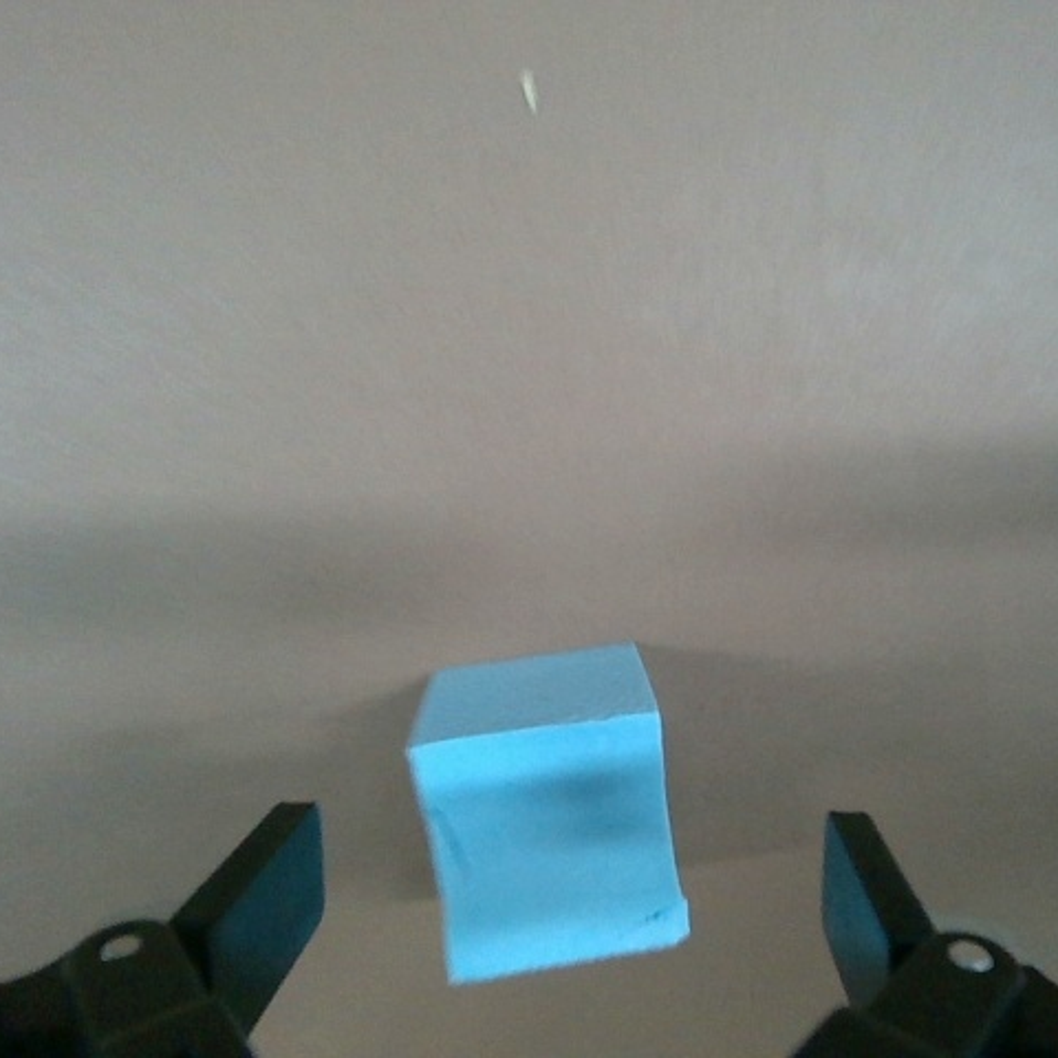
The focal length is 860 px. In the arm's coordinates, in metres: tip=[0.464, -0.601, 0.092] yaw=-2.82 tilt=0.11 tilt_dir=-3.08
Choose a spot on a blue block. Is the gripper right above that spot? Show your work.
Blue block: at (547, 814)
Spot straight below the gripper: (569, 801)
Offset right in the picture ≈ -0.005 m
Offset up in the picture ≈ -0.003 m
Picture right, in the arm's axes = (cos(yaw), sin(yaw)) = (cos(-2.82), sin(-2.82)) = (-0.949, -0.316)
Picture up, in the arm's axes = (-sin(yaw), cos(yaw)) = (0.316, -0.949)
Move = offset right × picture right + offset up × picture up = -0.005 × (-0.949, -0.316) + (-0.003) × (0.316, -0.949) = (0.004, 0.004) m
New position = tip + move = (0.464, -0.601) + (0.004, 0.004) = (0.468, -0.597) m
Distance to move = √(0.004² + 0.004²) = 0.006 m
Lined up (within 0.02 m)? 0.006 < 0.02, so yes
